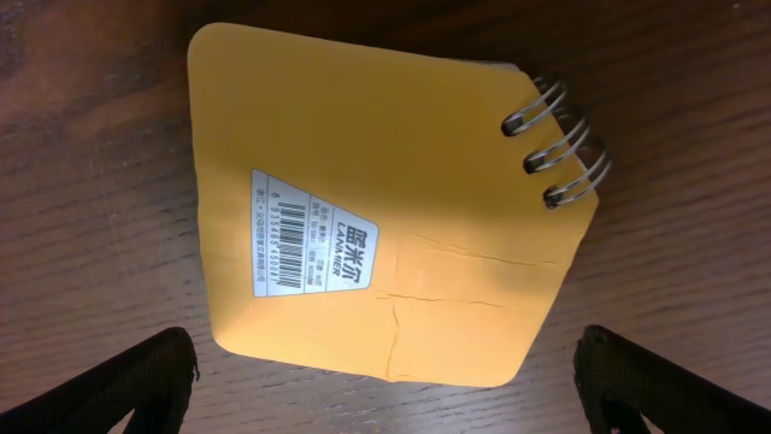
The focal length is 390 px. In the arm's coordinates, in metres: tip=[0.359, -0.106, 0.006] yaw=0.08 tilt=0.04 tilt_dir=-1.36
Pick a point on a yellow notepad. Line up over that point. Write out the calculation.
Yellow notepad: at (389, 247)
Where the gripper would land: (381, 351)
Offset right in the picture ≈ 0.002 m
Offset up in the picture ≈ 0.032 m
Picture right, in the arm's axes = (cos(yaw), sin(yaw)) = (cos(0.08), sin(0.08)) = (0.997, 0.080)
Picture up, in the arm's axes = (-sin(yaw), cos(yaw)) = (-0.080, 0.997)
Move = offset right × picture right + offset up × picture up = 0.002 × (0.997, 0.080) + 0.032 × (-0.080, 0.997) = (-0.001, 0.032) m
Goal = tip + move = (0.359, -0.106) + (-0.001, 0.032) = (0.358, -0.074) m
Distance to move = √((-0.001)² + 0.032²) = 0.032 m
Lined up before moving (within 0.02 m)? 0.032 ≥ 0.02, so no
